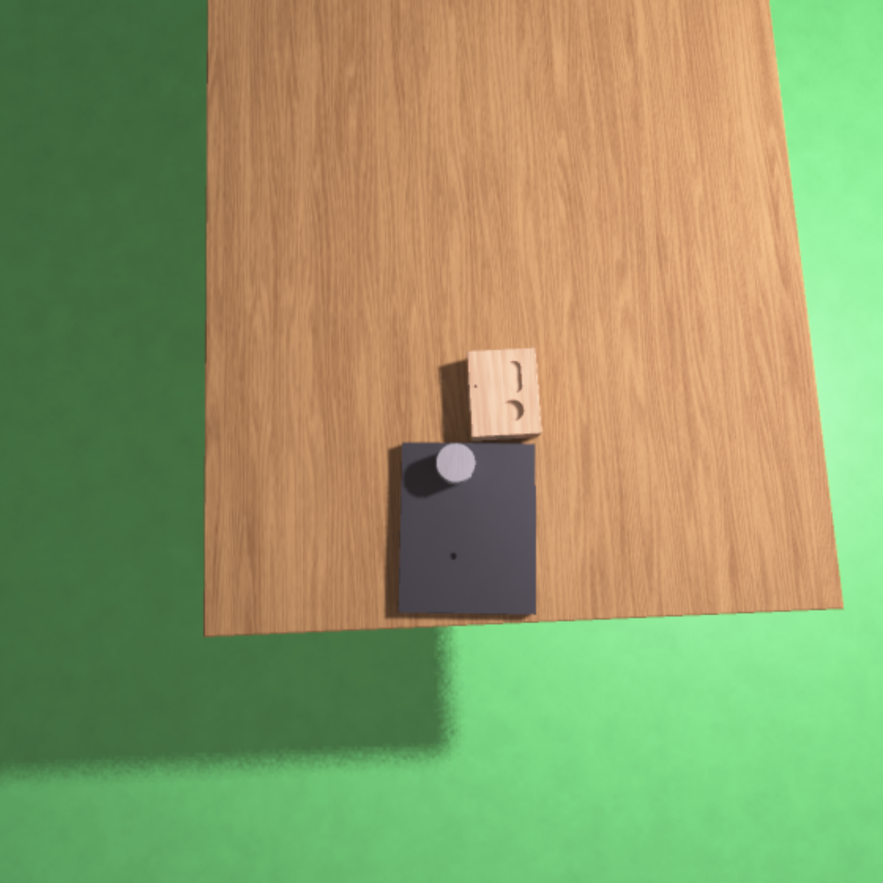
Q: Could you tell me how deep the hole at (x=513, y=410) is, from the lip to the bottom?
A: 0.7 cm
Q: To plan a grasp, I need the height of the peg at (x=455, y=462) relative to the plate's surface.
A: 3.9 cm
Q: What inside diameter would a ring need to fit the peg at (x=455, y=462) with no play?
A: 4.4 cm
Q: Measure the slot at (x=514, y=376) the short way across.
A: 1.6 cm
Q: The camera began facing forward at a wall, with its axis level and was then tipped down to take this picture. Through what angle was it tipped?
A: 82°
